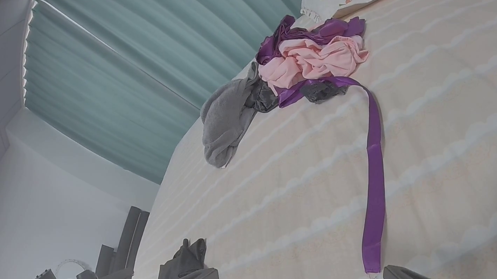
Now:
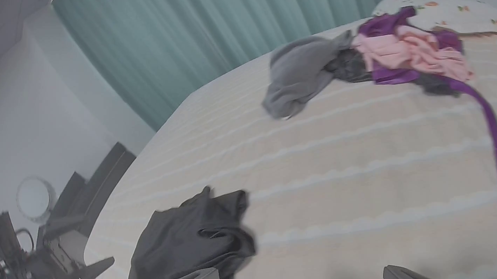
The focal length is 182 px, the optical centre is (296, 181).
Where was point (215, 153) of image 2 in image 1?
[189, 208]
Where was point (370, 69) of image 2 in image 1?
[276, 94]
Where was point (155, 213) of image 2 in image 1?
[161, 266]
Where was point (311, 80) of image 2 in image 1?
[235, 124]
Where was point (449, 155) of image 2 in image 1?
[320, 173]
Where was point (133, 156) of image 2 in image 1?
[147, 214]
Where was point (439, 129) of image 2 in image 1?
[317, 144]
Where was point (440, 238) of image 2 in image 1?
[301, 262]
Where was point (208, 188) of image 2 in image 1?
[186, 240]
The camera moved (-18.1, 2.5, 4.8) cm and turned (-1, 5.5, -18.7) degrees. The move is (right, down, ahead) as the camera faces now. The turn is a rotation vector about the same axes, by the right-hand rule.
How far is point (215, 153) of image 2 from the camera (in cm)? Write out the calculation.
Match in image 1: (189, 208)
Lens distortion: too large to triangulate
Estimated depth ≈ 42.3 cm
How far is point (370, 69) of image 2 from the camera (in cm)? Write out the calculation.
Match in image 1: (276, 94)
Lens distortion: too large to triangulate
Estimated depth ≈ 35.2 cm
